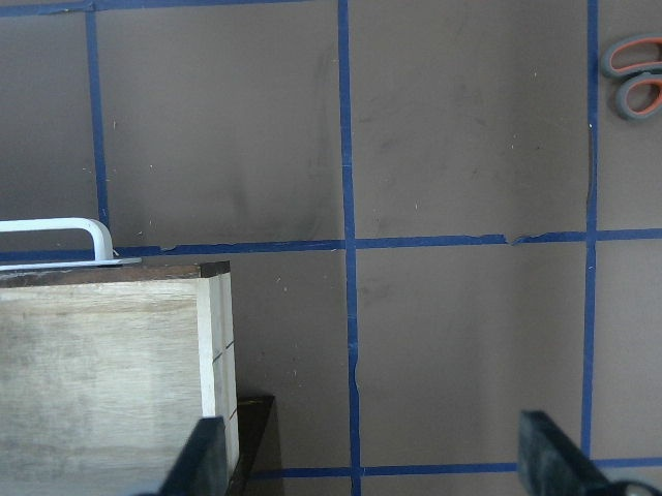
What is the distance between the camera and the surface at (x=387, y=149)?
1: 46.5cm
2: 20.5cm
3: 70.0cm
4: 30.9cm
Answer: 1
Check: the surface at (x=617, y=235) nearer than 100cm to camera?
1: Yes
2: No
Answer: 1
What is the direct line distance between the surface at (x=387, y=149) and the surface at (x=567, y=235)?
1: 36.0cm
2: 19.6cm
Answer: 2
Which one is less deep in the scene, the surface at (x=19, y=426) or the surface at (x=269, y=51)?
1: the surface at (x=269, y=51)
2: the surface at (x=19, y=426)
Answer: 2
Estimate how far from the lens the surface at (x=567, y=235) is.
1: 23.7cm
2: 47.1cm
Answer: 2
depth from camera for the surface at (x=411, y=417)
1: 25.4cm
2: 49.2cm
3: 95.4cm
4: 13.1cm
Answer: 2
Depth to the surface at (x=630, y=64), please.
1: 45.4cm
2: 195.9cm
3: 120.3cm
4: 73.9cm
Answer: 1
